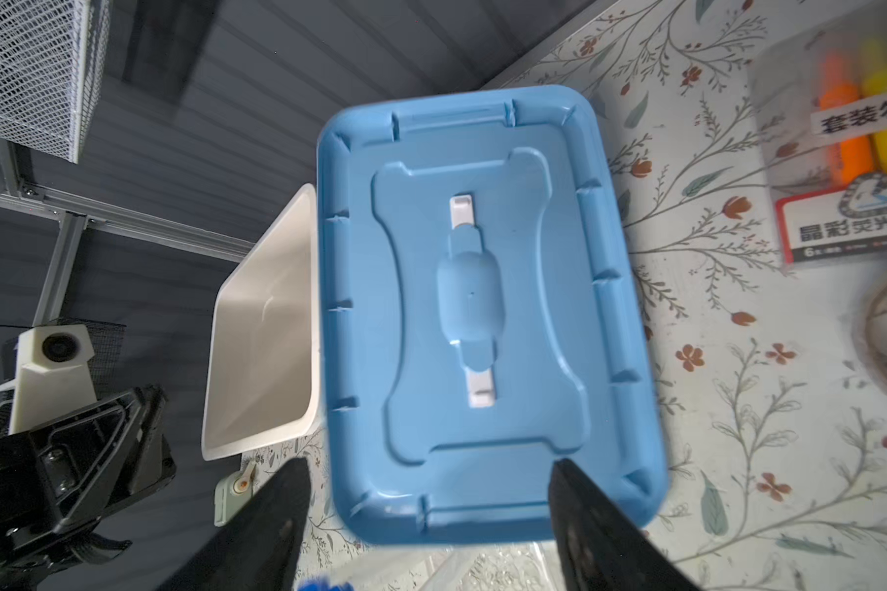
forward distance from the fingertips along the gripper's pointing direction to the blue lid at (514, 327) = 13.3 cm
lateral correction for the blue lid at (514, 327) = right
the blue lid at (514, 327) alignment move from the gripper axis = right by 6.1 cm, down by 4.0 cm
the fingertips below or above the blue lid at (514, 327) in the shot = below
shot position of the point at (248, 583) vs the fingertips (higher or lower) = lower
